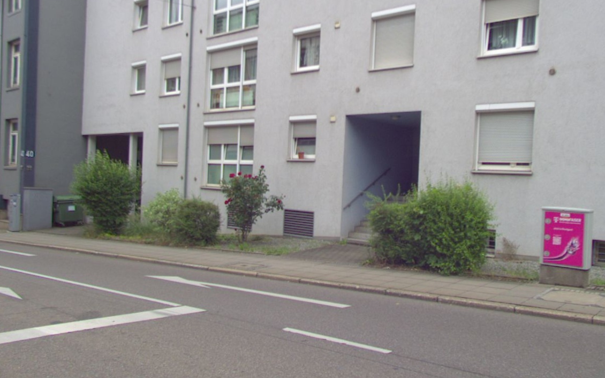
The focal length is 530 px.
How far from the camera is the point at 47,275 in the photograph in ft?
35.5

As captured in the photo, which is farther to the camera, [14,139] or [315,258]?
[14,139]

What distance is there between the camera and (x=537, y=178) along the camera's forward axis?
471 inches

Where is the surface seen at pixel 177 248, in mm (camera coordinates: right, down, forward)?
(-3734, 1732, 16045)

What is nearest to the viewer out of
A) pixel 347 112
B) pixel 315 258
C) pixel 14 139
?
pixel 315 258

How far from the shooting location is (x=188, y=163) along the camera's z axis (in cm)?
2053

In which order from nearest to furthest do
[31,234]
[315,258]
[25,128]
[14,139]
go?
[315,258]
[31,234]
[25,128]
[14,139]

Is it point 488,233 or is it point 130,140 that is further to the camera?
point 130,140

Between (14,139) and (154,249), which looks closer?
(154,249)

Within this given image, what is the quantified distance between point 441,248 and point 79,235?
1625 centimetres

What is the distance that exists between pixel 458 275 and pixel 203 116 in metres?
12.5

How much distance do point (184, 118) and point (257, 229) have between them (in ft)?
18.9

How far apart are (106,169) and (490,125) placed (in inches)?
552

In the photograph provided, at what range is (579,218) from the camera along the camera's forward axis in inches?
348

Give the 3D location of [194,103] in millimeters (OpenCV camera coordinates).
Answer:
(-4121, -3154, 20350)

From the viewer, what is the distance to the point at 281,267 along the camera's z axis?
11851 mm

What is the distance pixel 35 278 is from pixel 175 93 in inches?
491

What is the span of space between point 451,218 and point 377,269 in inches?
75.0

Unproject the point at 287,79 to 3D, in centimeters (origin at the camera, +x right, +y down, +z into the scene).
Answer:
(-47, -341, 1709)

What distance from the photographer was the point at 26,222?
24.1 metres

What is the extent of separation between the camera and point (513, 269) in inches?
396

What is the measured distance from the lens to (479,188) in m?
10.8

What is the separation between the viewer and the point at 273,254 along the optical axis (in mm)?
13803
